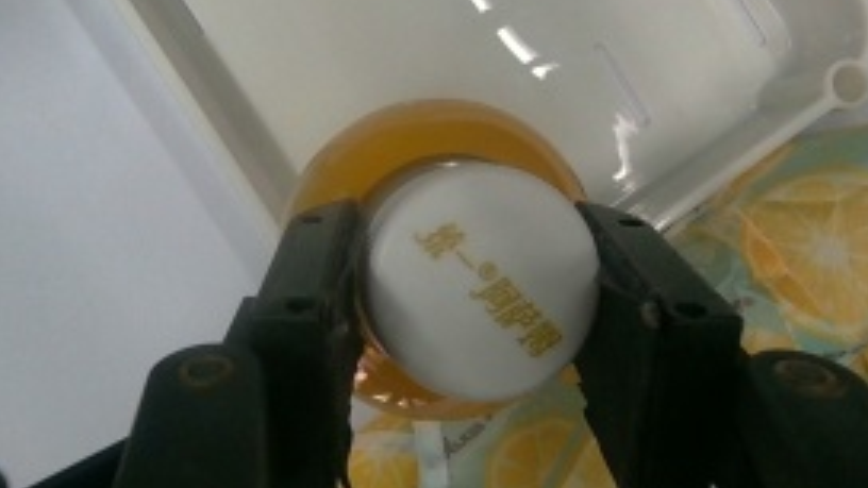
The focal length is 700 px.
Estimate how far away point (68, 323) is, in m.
0.24
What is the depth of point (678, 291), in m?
0.08
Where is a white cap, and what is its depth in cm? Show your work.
Position in the image: (483, 279)
Endpoints: (481, 161), (481, 400)
Size in pixels = 400 - 161 = 239 px
Actual size ≈ 3.2 cm
Depth = focal length · actual size / size in pixels = 700 · 3.2 / 239 = 9.4 cm
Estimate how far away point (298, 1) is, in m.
0.25
